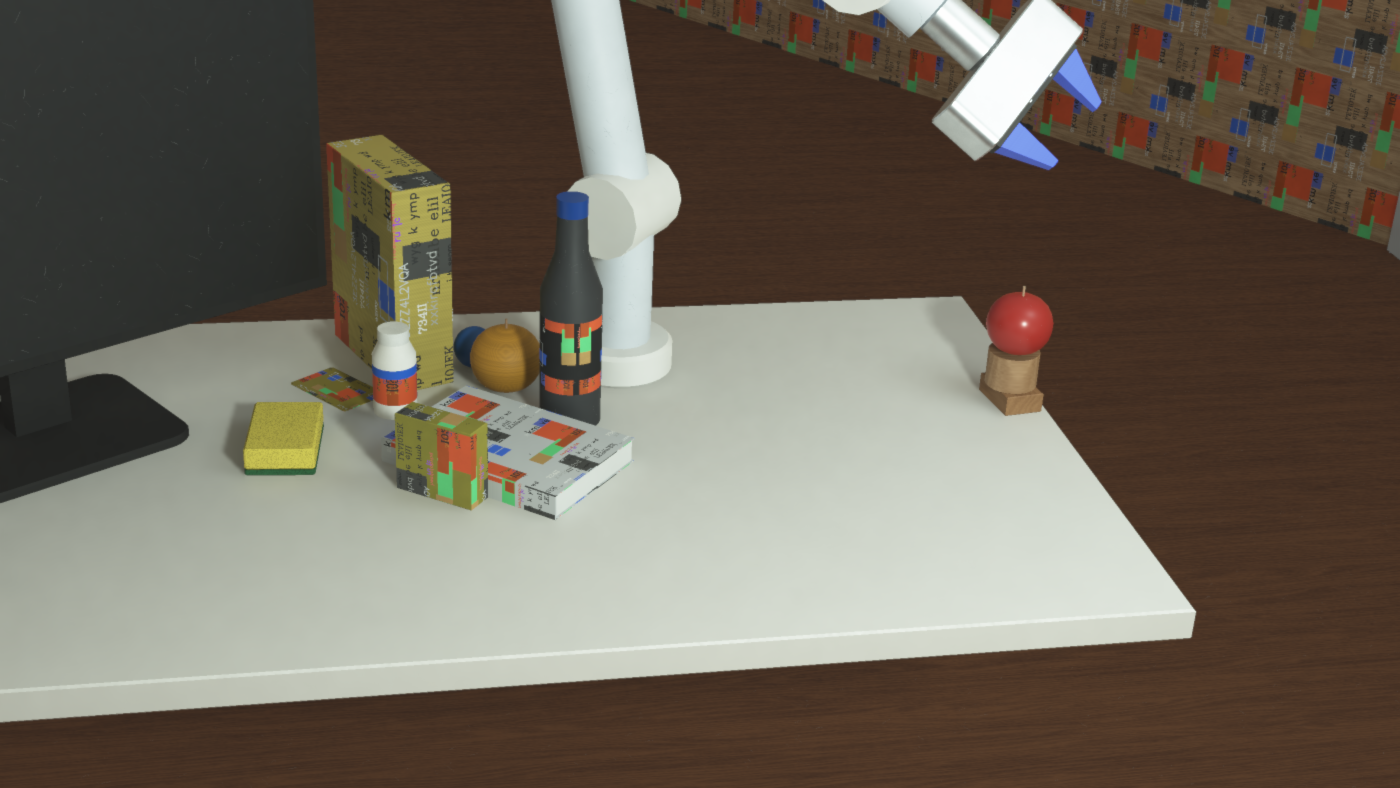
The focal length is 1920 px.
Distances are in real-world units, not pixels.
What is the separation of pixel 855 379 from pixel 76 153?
79.5 cm

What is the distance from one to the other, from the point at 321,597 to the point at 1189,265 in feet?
9.739

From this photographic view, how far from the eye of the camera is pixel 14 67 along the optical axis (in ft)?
5.401

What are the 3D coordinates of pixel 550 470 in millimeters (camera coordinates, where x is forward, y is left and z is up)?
(1743, 135, -69)

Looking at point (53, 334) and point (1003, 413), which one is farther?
point (1003, 413)

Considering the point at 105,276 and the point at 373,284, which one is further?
the point at 373,284

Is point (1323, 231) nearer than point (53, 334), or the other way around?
point (53, 334)

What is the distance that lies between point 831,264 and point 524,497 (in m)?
2.445

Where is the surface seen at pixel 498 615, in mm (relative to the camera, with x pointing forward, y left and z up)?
(1572, 165, -181)

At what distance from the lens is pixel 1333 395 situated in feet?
11.900

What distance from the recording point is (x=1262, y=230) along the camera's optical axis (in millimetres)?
4386

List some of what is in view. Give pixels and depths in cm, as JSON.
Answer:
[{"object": "sponge", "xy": [283, 438], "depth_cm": 177.1}, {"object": "cylinder", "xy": [1011, 371], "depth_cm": 192.0}]

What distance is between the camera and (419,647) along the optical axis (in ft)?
5.008

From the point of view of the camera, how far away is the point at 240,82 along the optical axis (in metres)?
1.804

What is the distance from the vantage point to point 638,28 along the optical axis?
5.648 metres

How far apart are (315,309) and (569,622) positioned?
2334 millimetres

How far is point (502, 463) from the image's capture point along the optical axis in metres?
1.751

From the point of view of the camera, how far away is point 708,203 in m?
4.391
